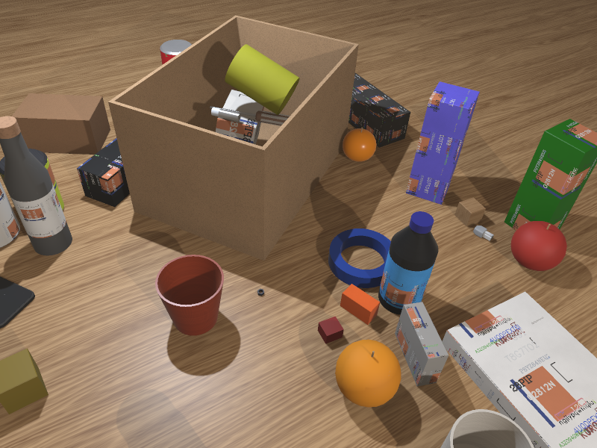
estimated depth of pixel (592, 408) (cm) = 64
d(the battery @ (226, 113), the screwdriver @ (265, 116)) (cm) = 7
the battery @ (226, 113) camera distance (cm) = 87
range to the bottle @ (408, 263) (cm) = 69
larger camera distance pixel (189, 356) or the screwdriver @ (265, 116) = screwdriver @ (265, 116)
range to pixel (439, 178) (cm) = 93
farther object (pixel (414, 138) | pixel (589, 145)) = pixel (414, 138)
Distance (the bottle @ (408, 263), pixel (592, 408)) (cm) = 29
